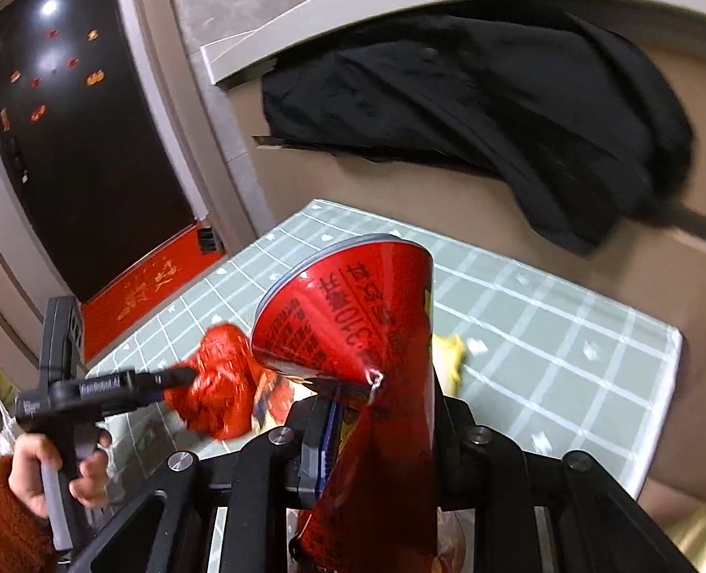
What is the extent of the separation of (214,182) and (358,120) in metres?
0.503

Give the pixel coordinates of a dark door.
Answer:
(80,133)

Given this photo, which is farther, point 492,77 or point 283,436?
point 492,77

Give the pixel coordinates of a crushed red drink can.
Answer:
(359, 308)

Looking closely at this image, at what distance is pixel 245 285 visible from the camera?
1.508 ft

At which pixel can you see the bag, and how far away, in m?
(223, 385), 0.271 m

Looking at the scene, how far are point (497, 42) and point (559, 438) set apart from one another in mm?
311

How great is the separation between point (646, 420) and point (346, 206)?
512 millimetres

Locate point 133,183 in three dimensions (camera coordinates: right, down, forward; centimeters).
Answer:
(-138.8, -63.5, 171.5)

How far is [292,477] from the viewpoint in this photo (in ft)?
0.233

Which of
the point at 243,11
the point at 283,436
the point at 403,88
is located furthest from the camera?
the point at 243,11

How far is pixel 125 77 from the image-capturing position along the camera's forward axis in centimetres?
135.7

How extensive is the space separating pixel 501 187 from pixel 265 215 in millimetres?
690

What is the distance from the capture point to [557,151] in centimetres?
21.5

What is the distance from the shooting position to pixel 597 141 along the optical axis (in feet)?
0.574

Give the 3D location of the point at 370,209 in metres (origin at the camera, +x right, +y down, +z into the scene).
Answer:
(0.027, -0.120, 0.517)

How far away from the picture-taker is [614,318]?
24.6cm

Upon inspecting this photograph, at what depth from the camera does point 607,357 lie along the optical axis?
0.736 ft

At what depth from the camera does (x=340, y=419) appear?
86 mm

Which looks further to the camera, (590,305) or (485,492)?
(590,305)
